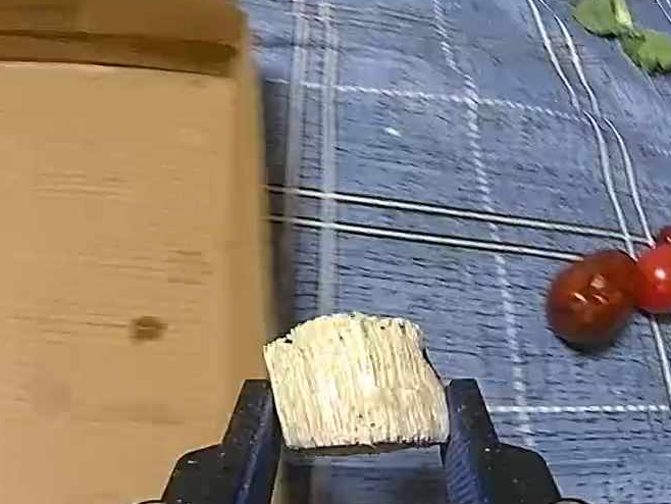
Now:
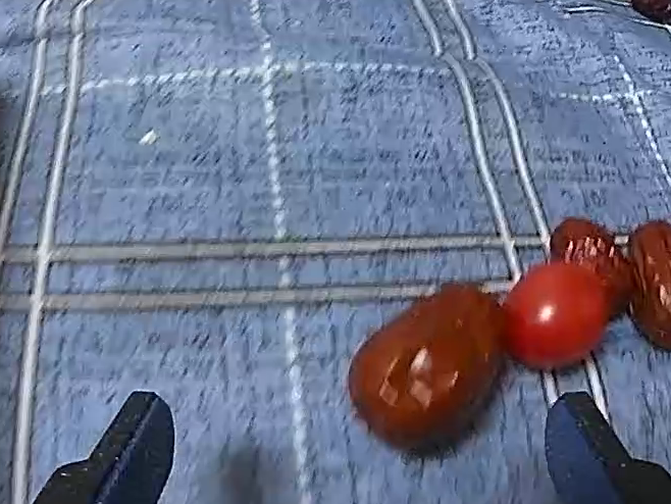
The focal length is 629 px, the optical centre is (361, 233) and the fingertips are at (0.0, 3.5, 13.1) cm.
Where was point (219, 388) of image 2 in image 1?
[460, 295]
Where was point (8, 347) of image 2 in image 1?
[308, 251]
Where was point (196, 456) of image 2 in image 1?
[448, 335]
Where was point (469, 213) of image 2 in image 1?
[603, 216]
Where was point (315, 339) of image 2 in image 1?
[516, 276]
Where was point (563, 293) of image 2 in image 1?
[670, 264]
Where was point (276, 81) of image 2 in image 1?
[477, 109]
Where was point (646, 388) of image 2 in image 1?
out of view
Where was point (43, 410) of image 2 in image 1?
[345, 294]
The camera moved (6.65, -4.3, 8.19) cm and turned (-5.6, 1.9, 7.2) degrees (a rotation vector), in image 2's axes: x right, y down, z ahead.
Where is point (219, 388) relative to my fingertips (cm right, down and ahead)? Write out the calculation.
Same point in image 1: (460, 295)
Lens distortion: small
With the camera's turn undone = (460, 295) rotated by (5.6, -1.9, -7.2) degrees = (442, 222)
Disparity in x = 442 − 219 = 223 px
Pixels from centre = 442 − 361 = 81 px
Depth = (focal length × move right − pixels from centre × move ahead) / disparity = (629 × 6.65 − 81 × 8.19) / 223 = (4182.85 − 663.39) / 223 = 3519.46 / 223 = 15.8 cm
Right of the camera ≈ -3.7 cm
Down from the camera ≈ 4.0 cm
From the fingertips = (right, down, depth) − fingertips = (-3.7, 4.0, 15.8) − (0.0, 3.5, 13.1) = (-3.7, 0.5, 2.7) cm
Between the fingers? no
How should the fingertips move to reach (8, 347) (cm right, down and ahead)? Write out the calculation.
Same point in image 1: (308, 251)
Lens distortion: too large to triangulate
Depth ≈ 14.6 cm
Right of the camera ≈ -9.4 cm
Down from the camera ≈ 3.0 cm
From the fingertips = (right, down, depth) − fingertips = (-9.4, 3.0, 14.6) − (0.0, 3.5, 13.1) = (-9.4, -0.5, 1.5) cm
Between the fingers? no
